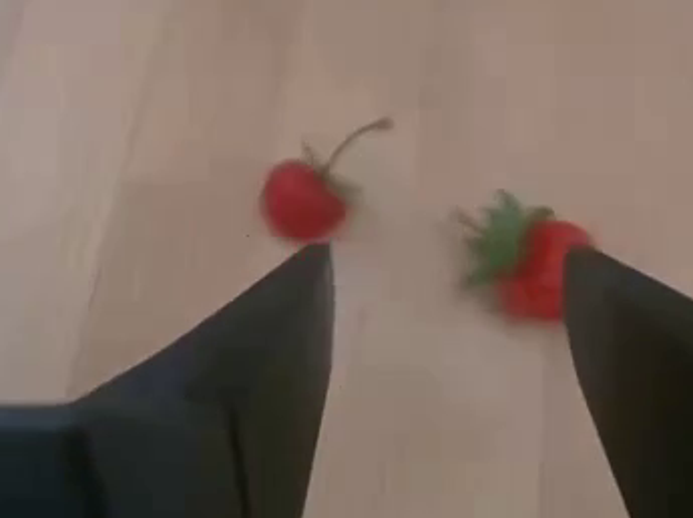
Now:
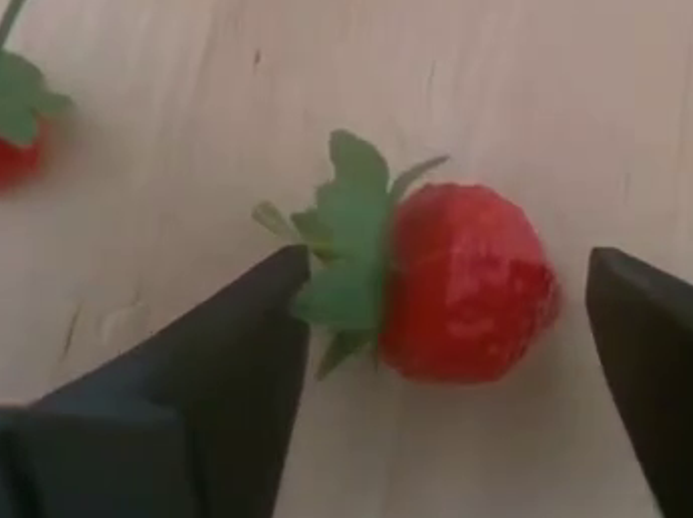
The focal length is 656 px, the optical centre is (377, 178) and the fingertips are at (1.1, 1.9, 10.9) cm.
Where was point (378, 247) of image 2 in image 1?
[518, 241]
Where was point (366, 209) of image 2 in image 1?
[513, 222]
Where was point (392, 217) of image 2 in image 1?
[525, 228]
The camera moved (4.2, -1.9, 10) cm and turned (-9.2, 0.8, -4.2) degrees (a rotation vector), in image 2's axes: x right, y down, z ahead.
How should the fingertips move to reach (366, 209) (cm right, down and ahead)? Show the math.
In image 1: (513, 222)
Lens distortion: small
Without the rotation = (513, 222) rotated by (9.2, -0.8, 4.2) degrees = (504, 126)
Parallax in x = 504 - 366 = 138 px
Pixels from centre = 504 - 377 = 127 px
Depth = (focal length * move right - pixels from centre * move ahead) / parallax = (656 * 4.2 - 127 * 10) / 138 = (2755.2 - 1270) / 138 = 1485.2 / 138 = 10.8 cm
Right of the camera = (x - centre x) * depth / focal length = (366 - 377) * 10.8 / 656 = -0.2 cm
Down from the camera = (y - centre y) * depth / focal length = (209 - 178) * 10.8 / 656 = 0.5 cm
Offset = (right, down, depth) - fingertips = (-0.2, 0.5, 10.8) - (1.1, 1.9, 10.9) = (-1.3, -1.4, -0.1) cm
Is that point where the fingertips would close? maybe
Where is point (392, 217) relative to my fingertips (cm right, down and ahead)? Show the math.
In image 1: (525, 228)
Lens distortion: small
Without the rotation = (525, 228) rotated by (9.2, -0.8, 4.2) degrees = (515, 133)
Parallax in x = 515 - 392 = 123 px
Pixels from centre = 515 - 377 = 138 px
Depth = (focal length * move right - pixels from centre * move ahead) / parallax = (656 * 4.2 - 138 * 10) / 123 = (2755.2 - 1380) / 123 = 1375.2 / 123 = 11.2 cm
Right of the camera = (x - centre x) * depth / focal length = (392 - 377) * 11.2 / 656 = 0.3 cm
Down from the camera = (y - centre y) * depth / focal length = (217 - 178) * 11.2 / 656 = 0.7 cm
Offset = (right, down, depth) - fingertips = (0.3, 0.7, 11.2) - (1.1, 1.9, 10.9) = (-0.8, -1.2, 0.3) cm
Is that point where the fingertips would close? maybe
